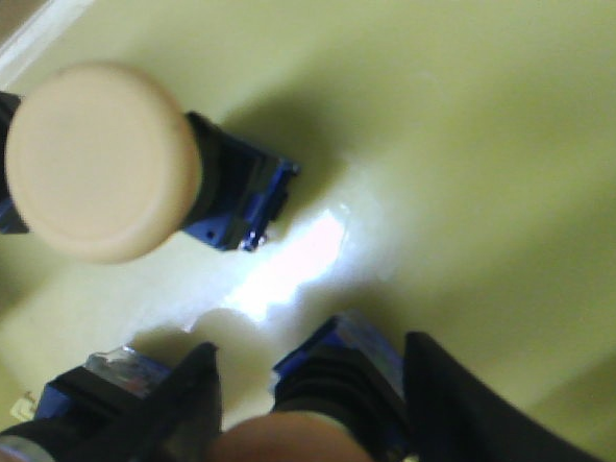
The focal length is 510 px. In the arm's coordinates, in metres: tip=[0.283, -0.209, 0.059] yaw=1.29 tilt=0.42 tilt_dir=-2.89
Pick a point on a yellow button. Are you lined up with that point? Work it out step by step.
Yellow button: pixel (104, 172)
Where the gripper would land: (319, 379)
Error right in the image ≈ -0.030 m
Error up in the image ≈ 0.044 m
Image right, in the arm's axes = (cos(yaw), sin(yaw)) = (cos(1.29), sin(1.29)) = (0.277, 0.961)
Image up, in the arm's axes = (-sin(yaw), cos(yaw)) = (-0.961, 0.277)
Move = error right * image right + error up * image up = -0.030 * (0.277, 0.961) + 0.044 * (-0.961, 0.277) = (-0.051, -0.017) m
Goal = tip + move = (0.283, -0.209) + (-0.051, -0.017) = (0.232, -0.226) m
Length of the move = sqrt((-0.051)^2 + (-0.017)^2) = 0.054 m
Lined up (within 0.02 m)? 0.054 >= 0.02, so no
